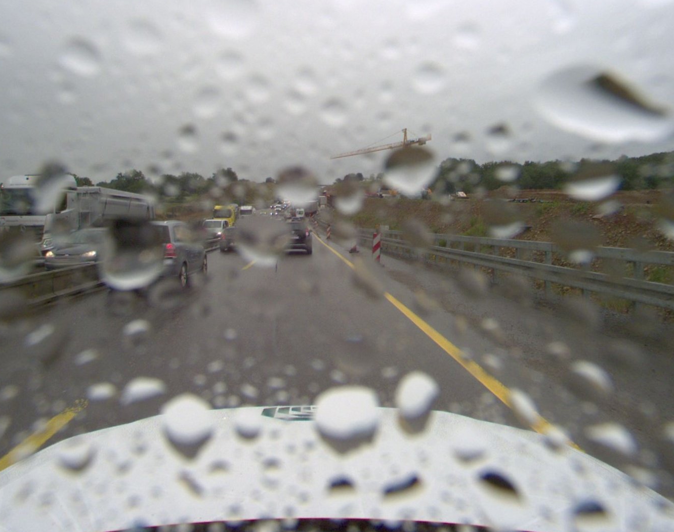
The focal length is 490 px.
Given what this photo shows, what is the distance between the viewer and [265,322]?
298 inches

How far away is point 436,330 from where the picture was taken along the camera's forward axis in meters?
7.09

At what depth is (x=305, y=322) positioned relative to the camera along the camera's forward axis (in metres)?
7.57

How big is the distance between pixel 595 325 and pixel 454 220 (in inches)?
1251

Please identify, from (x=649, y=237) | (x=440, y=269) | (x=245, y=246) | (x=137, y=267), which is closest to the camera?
(x=137, y=267)

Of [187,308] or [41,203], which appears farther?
[41,203]

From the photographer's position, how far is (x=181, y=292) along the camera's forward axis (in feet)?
34.1

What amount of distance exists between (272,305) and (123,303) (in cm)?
337

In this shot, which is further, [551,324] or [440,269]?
[440,269]

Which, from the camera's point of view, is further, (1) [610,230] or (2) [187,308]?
(1) [610,230]

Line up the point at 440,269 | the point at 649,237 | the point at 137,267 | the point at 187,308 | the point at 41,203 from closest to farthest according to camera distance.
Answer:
the point at 187,308 → the point at 137,267 → the point at 440,269 → the point at 649,237 → the point at 41,203

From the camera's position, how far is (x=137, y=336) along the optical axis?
32.9 feet

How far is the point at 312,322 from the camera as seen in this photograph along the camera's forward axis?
300 inches

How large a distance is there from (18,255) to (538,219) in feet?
79.0

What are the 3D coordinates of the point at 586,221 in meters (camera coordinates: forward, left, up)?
(21.99, -10.54, 1.96)

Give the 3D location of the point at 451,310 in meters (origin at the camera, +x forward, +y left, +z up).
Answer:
(8.68, -1.88, -0.72)

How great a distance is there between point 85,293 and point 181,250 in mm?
2286

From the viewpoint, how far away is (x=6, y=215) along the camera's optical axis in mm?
17178

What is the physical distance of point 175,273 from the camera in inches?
412

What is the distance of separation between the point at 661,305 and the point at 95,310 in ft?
31.5

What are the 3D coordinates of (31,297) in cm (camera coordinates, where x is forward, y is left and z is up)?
(870, 569, -57)

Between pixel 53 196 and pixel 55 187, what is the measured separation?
2.23m

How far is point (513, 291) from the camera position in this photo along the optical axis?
11702mm
